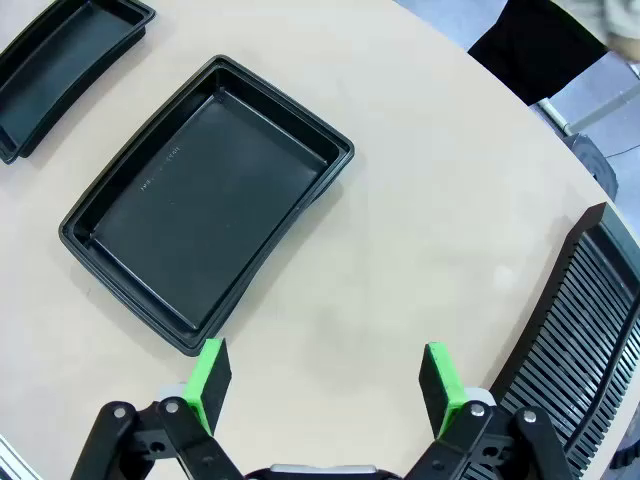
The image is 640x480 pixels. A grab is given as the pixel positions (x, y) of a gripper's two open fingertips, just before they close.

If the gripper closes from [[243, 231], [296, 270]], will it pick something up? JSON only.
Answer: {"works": true}

